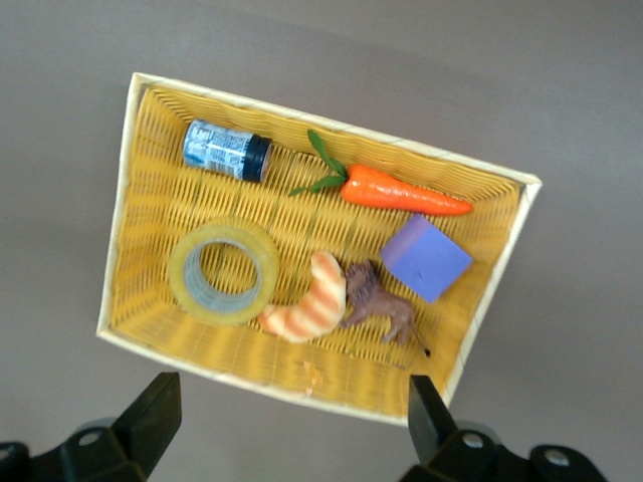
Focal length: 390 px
Operator: To get the tape out of the picture by the shortest sideways route, do I slide it left or right?
A: left B: right
Robot: A
Operator: If a sideways scanning beam hits the toy carrot after the tape, is it travelling toward the right or left?
A: right B: left
Robot: A
